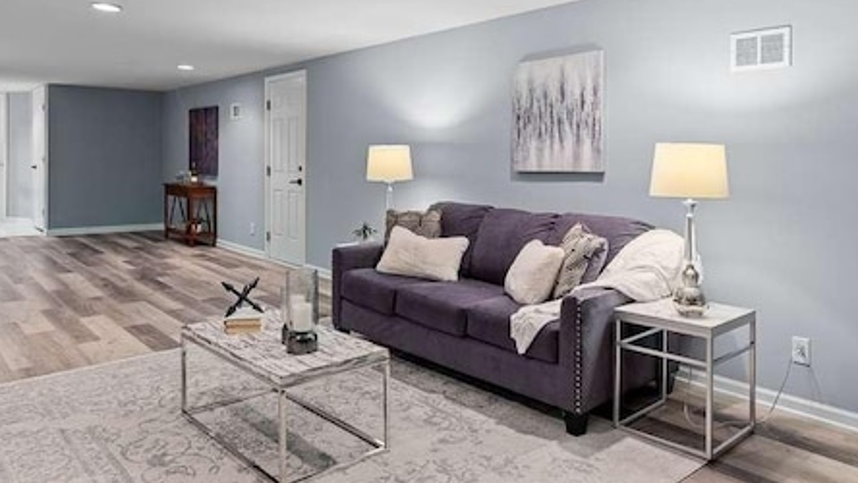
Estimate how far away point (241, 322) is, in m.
2.938
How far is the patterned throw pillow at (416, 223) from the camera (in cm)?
447.7
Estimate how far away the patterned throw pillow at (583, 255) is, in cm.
338.5
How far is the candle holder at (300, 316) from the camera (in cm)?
269.9
